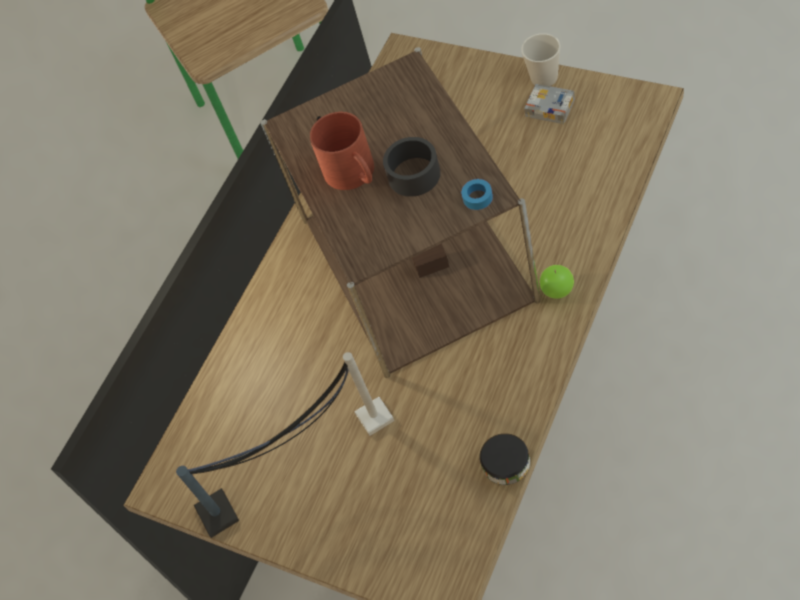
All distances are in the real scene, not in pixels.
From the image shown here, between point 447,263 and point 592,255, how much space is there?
277 millimetres

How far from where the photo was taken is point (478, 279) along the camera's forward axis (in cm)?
223.7

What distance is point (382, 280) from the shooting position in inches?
89.65

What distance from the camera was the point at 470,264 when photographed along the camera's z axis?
88.94 inches

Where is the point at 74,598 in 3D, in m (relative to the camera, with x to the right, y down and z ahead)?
(-0.831, 0.762, 2.979)

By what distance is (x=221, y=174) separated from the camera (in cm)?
365.7

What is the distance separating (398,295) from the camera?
2251 mm

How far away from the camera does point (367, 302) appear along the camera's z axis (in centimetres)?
225.6

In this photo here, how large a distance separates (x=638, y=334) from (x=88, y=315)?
159.9 cm

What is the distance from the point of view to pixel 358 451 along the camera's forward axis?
209.7 centimetres

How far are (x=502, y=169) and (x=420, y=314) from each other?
37.5cm

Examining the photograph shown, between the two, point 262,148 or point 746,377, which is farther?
point 746,377

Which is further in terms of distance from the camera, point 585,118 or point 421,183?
point 585,118

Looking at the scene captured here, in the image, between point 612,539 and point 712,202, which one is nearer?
point 612,539

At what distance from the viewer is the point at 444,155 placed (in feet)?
6.629

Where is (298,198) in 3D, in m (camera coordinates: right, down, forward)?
(-0.203, -0.203, 2.330)

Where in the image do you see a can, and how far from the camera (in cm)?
(504, 459), 199.8 cm

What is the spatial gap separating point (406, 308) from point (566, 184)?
0.415 metres
